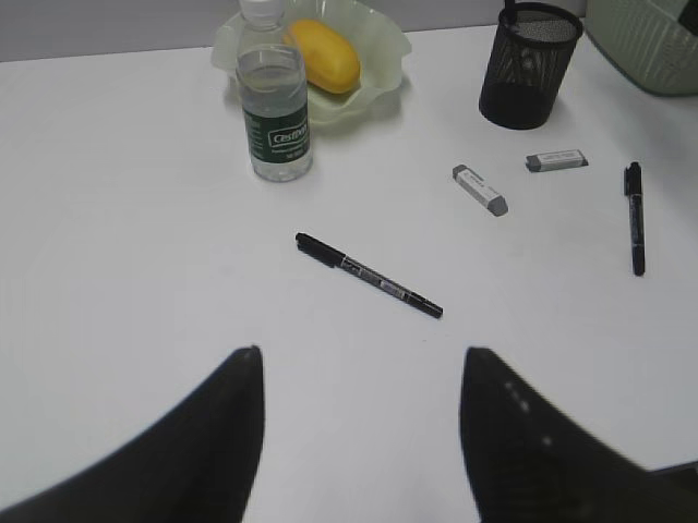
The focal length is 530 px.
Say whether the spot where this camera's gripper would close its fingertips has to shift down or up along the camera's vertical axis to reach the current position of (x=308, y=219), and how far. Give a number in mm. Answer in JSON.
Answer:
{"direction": "up", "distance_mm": 52}

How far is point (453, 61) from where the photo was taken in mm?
663

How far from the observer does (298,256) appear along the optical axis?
457 millimetres

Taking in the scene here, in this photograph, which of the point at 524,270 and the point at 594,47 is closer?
the point at 524,270

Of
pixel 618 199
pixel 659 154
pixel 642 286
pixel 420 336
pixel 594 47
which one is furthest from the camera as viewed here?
pixel 594 47

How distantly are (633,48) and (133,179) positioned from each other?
22.50 inches

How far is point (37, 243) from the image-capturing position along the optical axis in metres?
0.459

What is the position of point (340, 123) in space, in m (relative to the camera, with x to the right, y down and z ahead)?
(-0.009, -0.128, 0.577)

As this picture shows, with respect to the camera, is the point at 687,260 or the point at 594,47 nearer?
the point at 687,260

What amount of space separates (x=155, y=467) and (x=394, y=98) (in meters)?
0.576

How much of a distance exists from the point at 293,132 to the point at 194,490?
421 millimetres

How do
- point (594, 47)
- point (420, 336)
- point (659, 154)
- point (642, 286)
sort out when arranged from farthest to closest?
point (594, 47), point (659, 154), point (642, 286), point (420, 336)

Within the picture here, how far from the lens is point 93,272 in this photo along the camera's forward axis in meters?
0.441

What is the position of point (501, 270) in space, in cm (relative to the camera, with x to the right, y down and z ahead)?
(12.8, 2.4, 45.2)

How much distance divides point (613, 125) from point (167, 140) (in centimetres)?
47.4

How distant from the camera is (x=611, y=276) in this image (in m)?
0.452

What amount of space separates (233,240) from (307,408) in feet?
0.548

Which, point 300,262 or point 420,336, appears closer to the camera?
point 420,336

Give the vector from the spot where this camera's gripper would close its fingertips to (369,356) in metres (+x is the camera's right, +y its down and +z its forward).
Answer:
(0.012, 0.053, 0.276)

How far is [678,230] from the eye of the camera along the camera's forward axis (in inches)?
19.20

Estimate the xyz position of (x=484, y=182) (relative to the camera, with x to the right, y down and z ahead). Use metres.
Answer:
(0.128, -0.056, 0.506)

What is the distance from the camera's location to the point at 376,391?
379 millimetres

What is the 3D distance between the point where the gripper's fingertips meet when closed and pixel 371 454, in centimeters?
25.4

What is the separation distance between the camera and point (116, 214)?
1.587ft

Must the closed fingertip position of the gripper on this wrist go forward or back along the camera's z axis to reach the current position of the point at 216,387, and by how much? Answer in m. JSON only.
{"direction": "back", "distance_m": 0.024}

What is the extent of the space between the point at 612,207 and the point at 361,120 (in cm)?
26.4

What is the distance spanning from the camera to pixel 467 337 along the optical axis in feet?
1.343
